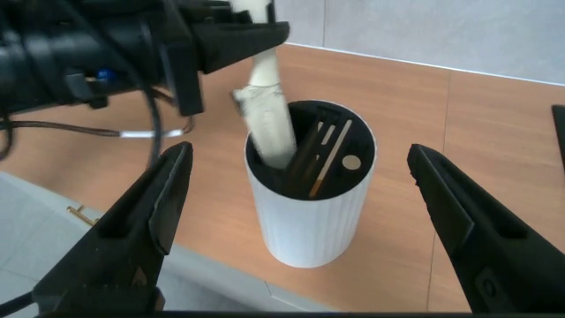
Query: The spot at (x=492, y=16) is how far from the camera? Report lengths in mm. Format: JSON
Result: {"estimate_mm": 579}
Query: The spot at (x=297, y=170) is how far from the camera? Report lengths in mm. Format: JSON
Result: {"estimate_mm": 311}
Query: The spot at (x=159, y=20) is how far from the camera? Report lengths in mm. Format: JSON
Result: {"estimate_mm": 180}
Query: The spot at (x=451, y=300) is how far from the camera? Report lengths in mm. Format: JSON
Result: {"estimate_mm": 394}
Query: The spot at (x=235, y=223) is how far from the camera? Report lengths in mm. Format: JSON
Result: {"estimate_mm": 492}
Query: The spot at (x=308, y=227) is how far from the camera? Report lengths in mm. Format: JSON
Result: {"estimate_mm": 327}
